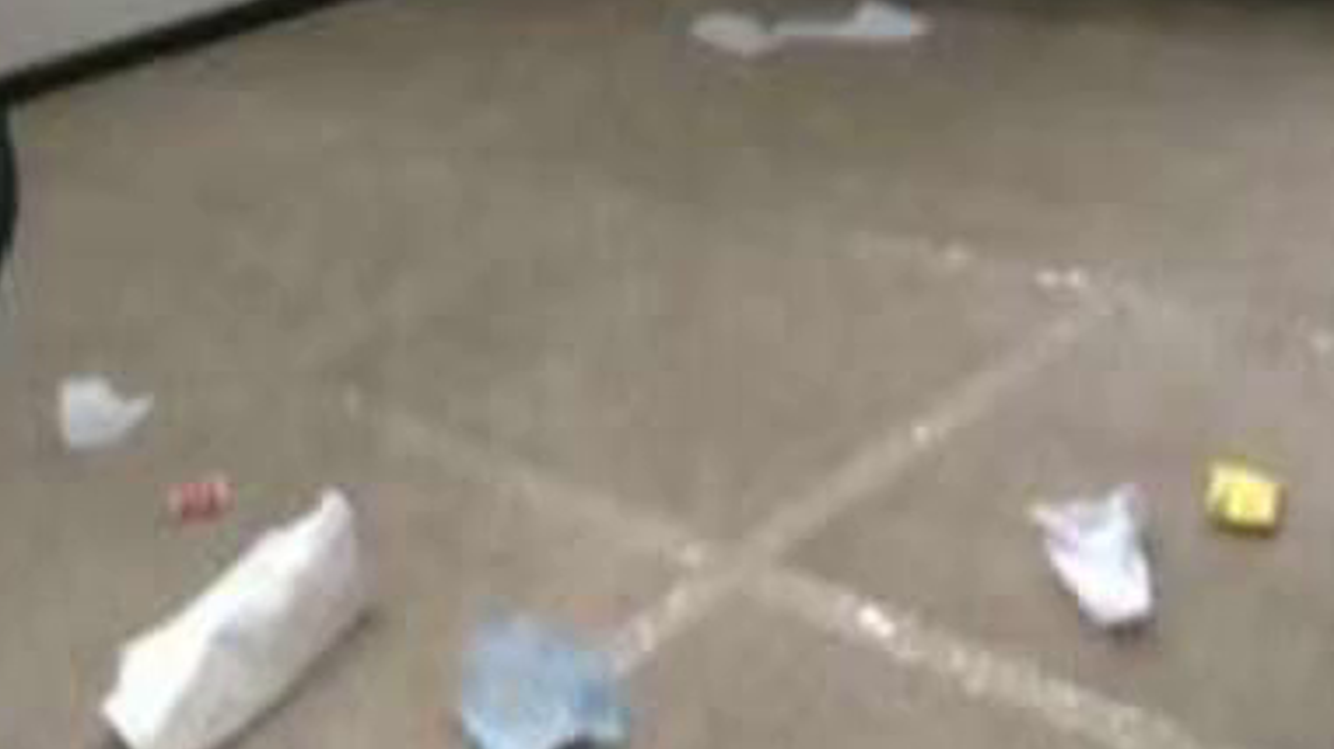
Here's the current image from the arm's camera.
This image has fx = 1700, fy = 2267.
Please tell me how long the white paper at pixel [243, 642] is. I need it in feet.
=> About 0.7 ft
